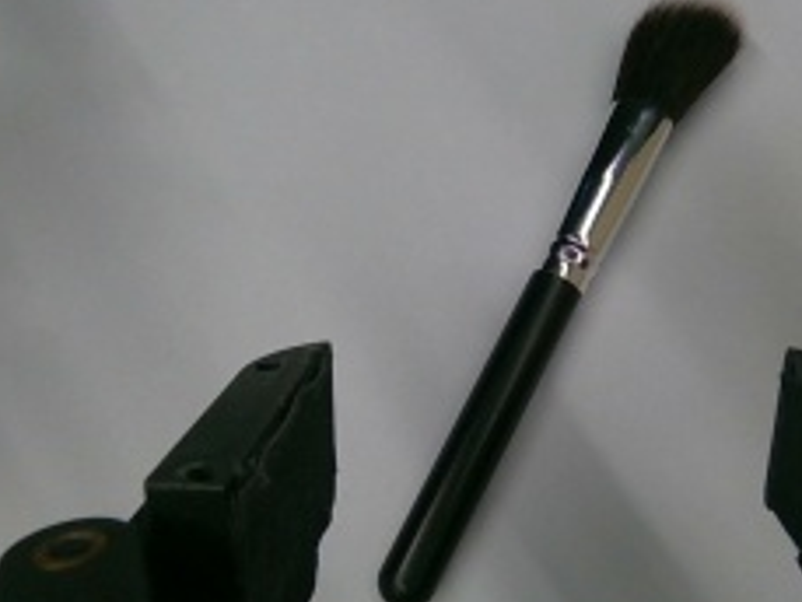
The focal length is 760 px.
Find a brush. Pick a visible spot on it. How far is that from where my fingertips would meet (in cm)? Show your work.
Where the fingertips would meet: pixel (539, 383), depth ≈ 11.2 cm
Brush: pixel (684, 36), depth ≈ 17.9 cm
Ahead = object depth − fingertip depth = 17.9 − 11.2 = 6.7 cm
Right of the fingertips ≈ 4.0 cm
Down from the fingertips ≈ -7.8 cm
Total distance = √(ahead² + right² + down²) = √(6.7² + 4.0² + (-7.8)²) = 11.0 cm
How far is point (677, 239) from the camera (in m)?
0.176
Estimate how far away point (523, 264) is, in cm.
17.7
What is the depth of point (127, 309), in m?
0.181
